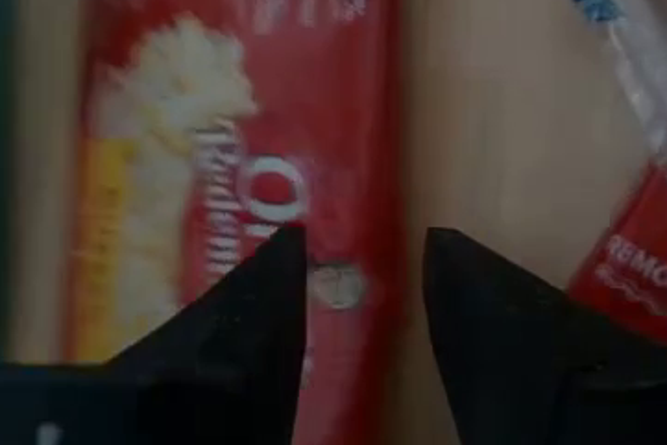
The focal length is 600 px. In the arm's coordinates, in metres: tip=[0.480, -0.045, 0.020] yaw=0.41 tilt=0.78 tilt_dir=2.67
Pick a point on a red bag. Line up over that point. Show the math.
Red bag: pixel (231, 165)
Spot straight below the gripper: (423, 260)
Offset right in the image ≈ -0.043 m
Offset up in the image ≈ 0.023 m
Image right, in the arm's axes = (cos(yaw), sin(yaw)) = (cos(0.41), sin(0.41)) = (0.917, 0.399)
Image up, in the arm's axes = (-sin(yaw), cos(yaw)) = (-0.399, 0.917)
Move = offset right * image right + offset up * image up = -0.043 * (0.917, 0.399) + 0.023 * (-0.399, 0.917) = (-0.049, 0.004) m
New position = tip + move = (0.480, -0.045) + (-0.049, 0.004) = (0.431, -0.041) m
Length of the move = sqrt((-0.049)^2 + 0.004^2) = 0.049 m
Lined up already (within 0.02 m)? 0.049 >= 0.02, so no
